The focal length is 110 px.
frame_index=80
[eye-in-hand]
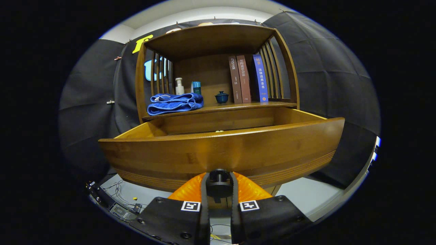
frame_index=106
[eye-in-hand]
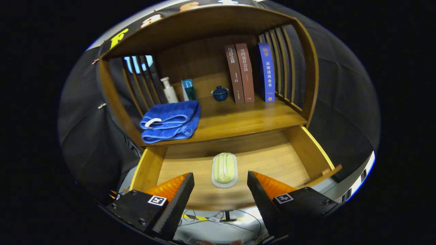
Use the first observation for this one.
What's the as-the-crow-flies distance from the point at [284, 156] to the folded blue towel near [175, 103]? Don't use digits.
Thirteen inches.
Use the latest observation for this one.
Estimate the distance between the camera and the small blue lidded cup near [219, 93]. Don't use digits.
Seventeen inches.
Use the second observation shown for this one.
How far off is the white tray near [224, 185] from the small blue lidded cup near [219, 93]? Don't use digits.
Fifteen inches.
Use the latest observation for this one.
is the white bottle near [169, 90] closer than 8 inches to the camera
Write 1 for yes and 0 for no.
0
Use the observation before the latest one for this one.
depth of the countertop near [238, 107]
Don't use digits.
Twelve inches.
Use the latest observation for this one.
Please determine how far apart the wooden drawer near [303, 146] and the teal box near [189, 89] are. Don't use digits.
Eighteen inches.
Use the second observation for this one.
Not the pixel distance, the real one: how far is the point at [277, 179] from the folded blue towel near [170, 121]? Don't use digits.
Fourteen inches.
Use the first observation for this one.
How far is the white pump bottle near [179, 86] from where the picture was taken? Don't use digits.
Twenty inches.
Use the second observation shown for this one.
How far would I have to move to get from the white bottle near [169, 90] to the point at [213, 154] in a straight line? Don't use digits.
Thirteen inches.
